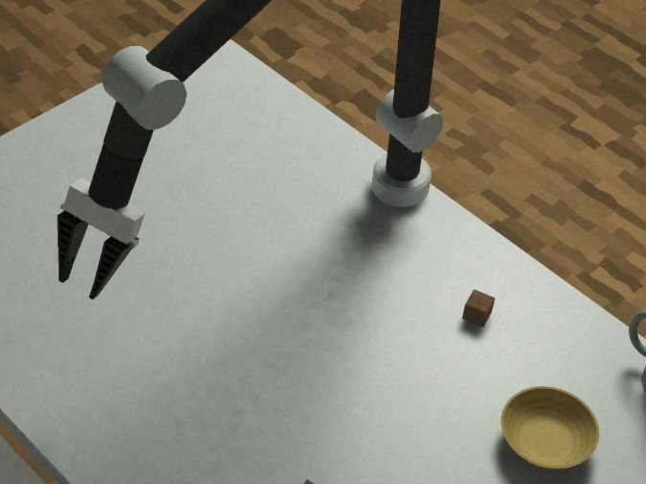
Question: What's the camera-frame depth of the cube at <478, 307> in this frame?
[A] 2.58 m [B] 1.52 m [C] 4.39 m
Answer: B

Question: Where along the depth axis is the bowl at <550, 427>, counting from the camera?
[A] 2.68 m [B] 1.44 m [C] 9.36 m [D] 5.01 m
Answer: B

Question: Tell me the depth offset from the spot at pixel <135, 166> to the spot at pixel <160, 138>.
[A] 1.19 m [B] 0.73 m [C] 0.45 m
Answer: C

